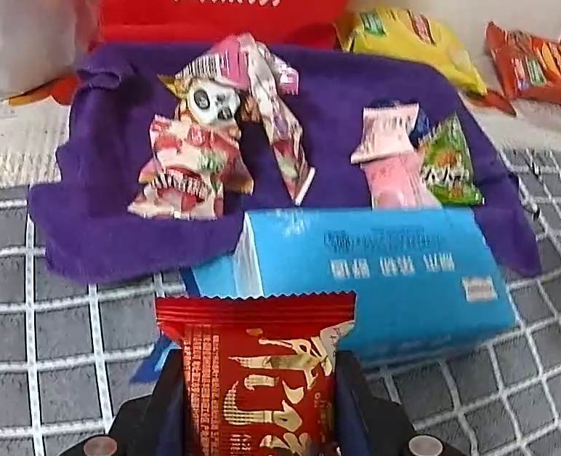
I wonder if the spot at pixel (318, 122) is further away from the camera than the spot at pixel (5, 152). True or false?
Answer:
True.
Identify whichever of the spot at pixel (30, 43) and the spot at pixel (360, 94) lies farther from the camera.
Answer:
The spot at pixel (360, 94).
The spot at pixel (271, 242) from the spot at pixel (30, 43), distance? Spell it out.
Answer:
Twenty-eight centimetres.
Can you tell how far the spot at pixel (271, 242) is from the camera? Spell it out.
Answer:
Twenty-three centimetres.
